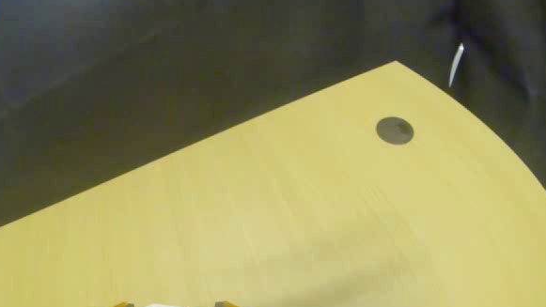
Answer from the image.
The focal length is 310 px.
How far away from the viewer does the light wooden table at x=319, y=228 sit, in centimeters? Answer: The light wooden table at x=319, y=228 is at a depth of 34.2 cm.
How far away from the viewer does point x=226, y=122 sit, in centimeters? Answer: Point x=226, y=122 is at a depth of 52.4 cm.
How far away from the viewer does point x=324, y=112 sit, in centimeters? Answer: Point x=324, y=112 is at a depth of 48.7 cm.
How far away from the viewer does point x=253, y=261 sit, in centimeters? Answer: Point x=253, y=261 is at a depth of 32.2 cm.
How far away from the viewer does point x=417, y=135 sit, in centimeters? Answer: Point x=417, y=135 is at a depth of 41.3 cm.
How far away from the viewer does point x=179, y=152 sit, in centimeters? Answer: Point x=179, y=152 is at a depth of 50.5 cm.
